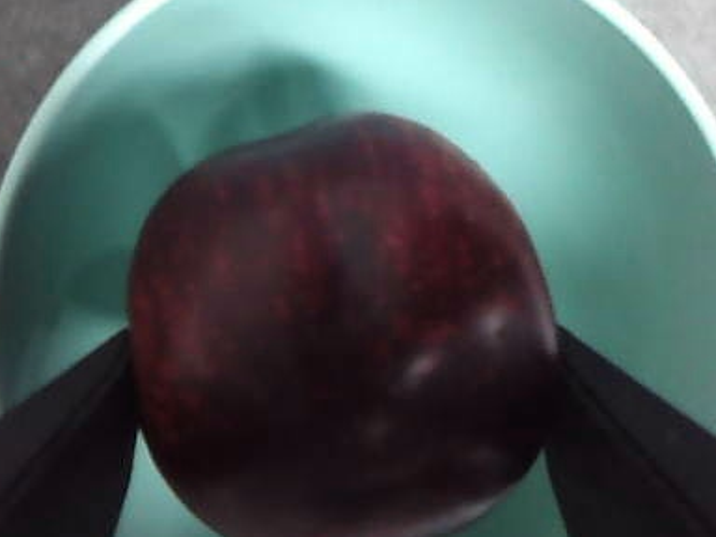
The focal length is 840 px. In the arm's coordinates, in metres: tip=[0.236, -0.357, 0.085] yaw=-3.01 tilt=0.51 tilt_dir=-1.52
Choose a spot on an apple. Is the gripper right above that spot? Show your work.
Apple: at (342, 332)
Going straight down, the gripper lands at: (349, 350)
Offset right in the picture ≈ -0.001 m
Offset up in the picture ≈ 0.004 m
Picture right, in the arm's axes = (cos(yaw), sin(yaw)) = (cos(-3.01), sin(-3.01)) = (-0.991, -0.131)
Picture up, in the arm's axes = (-sin(yaw), cos(yaw)) = (0.131, -0.991)
Move = offset right · picture right + offset up · picture up = -0.001 · (-0.991, -0.131) + 0.004 · (0.131, -0.991) = (0.002, -0.004) m
New position = tip + move = (0.236, -0.357) + (0.002, -0.004) = (0.238, -0.361) m
Distance to move = √(0.002² + (-0.004)²) = 0.004 m
Lined up (within 0.02 m)? 0.004 < 0.02, so yes
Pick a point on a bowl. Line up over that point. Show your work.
Bowl: at (433, 23)
Going straight down, the gripper lands at: (349, 350)
Offset right in the picture ≈ 0.018 m
Offset up in the picture ≈ 0.056 m
Picture right, in the arm's axes = (cos(yaw), sin(yaw)) = (cos(-3.01), sin(-3.01)) = (-0.991, -0.131)
Picture up, in the arm's axes = (-sin(yaw), cos(yaw)) = (0.131, -0.991)
Move = offset right · picture right + offset up · picture up = 0.018 · (-0.991, -0.131) + 0.056 · (0.131, -0.991) = (-0.011, -0.058) m
New position = tip + move = (0.236, -0.357) + (-0.011, -0.058) = (0.225, -0.415) m
Distance to move = √((-0.011)² + (-0.058)²) = 0.059 m
Lined up to begin with (within 0.02 m)? 0.059 ≥ 0.02, so no
